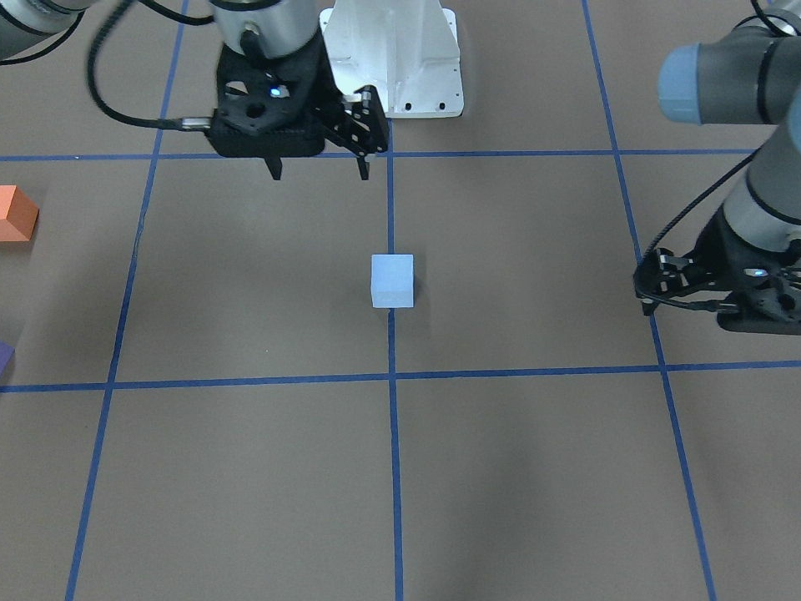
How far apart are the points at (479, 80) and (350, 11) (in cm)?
26.3
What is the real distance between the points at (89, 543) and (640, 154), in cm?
102.9
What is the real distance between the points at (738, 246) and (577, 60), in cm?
73.5
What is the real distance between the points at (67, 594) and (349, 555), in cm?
34.2
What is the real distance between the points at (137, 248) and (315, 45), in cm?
59.9
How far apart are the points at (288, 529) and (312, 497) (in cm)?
4.9
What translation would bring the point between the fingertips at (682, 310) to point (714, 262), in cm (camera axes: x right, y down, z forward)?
-2.5, -4.6, -12.5
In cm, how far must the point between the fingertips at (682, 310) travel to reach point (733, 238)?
16.1
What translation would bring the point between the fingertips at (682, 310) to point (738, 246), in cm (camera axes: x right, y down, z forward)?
-1.5, -5.9, -14.9
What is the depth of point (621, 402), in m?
0.835
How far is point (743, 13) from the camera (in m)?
1.190
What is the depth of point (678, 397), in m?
0.844
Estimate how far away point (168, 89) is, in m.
1.029
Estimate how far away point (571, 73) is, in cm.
110.3
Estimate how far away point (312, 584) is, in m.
0.720
